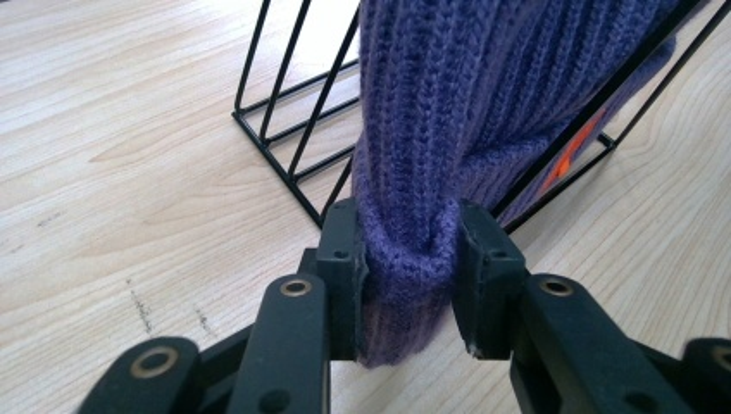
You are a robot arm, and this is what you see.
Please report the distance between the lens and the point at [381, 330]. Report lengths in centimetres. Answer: 9.4 centimetres
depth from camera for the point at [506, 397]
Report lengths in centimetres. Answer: 16.2 centimetres
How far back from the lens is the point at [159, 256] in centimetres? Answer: 18.3 centimetres
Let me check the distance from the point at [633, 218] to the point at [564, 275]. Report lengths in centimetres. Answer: 6.4 centimetres
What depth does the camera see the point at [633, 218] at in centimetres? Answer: 21.7 centimetres
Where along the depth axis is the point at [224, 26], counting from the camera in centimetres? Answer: 27.9 centimetres
